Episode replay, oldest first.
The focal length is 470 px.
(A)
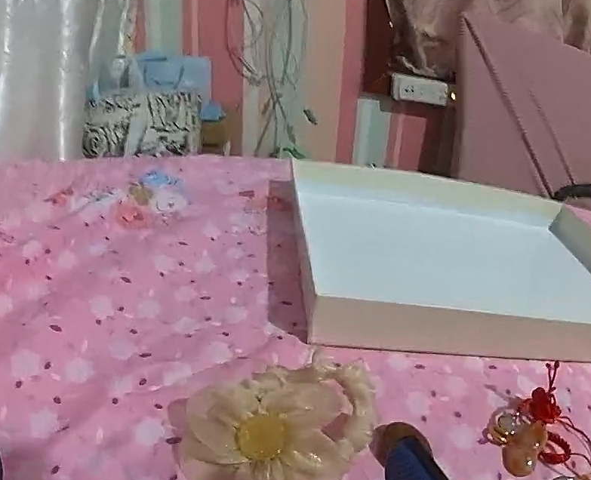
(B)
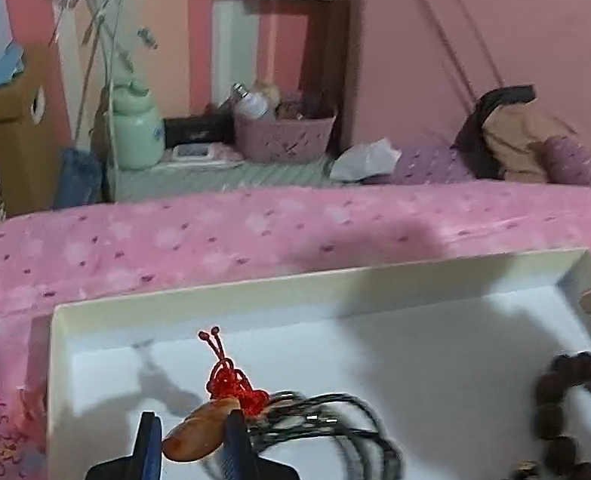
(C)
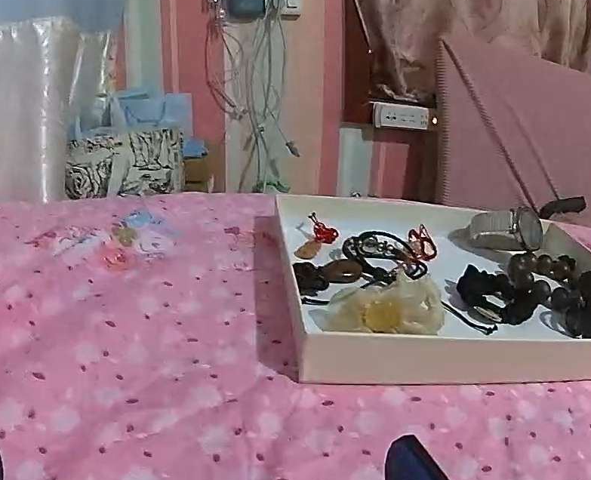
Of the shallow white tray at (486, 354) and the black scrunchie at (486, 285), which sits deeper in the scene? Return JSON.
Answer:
{"value": "black scrunchie"}
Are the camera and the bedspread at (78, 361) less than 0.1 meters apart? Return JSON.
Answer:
{"value": false}
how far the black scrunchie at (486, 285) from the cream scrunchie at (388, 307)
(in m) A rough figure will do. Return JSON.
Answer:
{"value_m": 0.13}
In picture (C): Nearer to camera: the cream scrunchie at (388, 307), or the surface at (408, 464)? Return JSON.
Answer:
{"value": "surface at (408, 464)"}
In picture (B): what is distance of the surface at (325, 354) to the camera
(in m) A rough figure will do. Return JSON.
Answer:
{"value_m": 0.22}
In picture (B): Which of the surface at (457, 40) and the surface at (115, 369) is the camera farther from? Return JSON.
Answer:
{"value": "surface at (457, 40)"}
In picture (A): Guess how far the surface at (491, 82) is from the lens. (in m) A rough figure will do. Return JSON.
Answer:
{"value_m": 1.05}
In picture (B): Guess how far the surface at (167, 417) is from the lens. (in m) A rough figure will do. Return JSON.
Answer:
{"value_m": 0.18}
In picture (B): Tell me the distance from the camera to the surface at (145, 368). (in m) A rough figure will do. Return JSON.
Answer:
{"value_m": 0.19}
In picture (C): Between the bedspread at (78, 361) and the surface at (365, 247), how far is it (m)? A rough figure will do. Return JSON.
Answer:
{"value_m": 0.27}
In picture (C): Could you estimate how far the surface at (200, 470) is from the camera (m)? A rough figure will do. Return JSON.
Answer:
{"value_m": 0.18}
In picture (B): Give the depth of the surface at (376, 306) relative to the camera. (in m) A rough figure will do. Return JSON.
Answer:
{"value_m": 0.24}
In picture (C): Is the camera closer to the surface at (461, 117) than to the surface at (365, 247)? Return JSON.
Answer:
{"value": false}
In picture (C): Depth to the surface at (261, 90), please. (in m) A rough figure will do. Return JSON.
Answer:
{"value_m": 1.12}
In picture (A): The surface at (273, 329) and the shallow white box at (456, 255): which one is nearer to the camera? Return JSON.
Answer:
{"value": "surface at (273, 329)"}
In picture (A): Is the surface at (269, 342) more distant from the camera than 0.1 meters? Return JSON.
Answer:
{"value": true}
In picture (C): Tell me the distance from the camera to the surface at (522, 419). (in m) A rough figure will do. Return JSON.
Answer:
{"value_m": 0.24}
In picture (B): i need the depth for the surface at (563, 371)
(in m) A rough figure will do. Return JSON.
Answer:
{"value_m": 0.22}
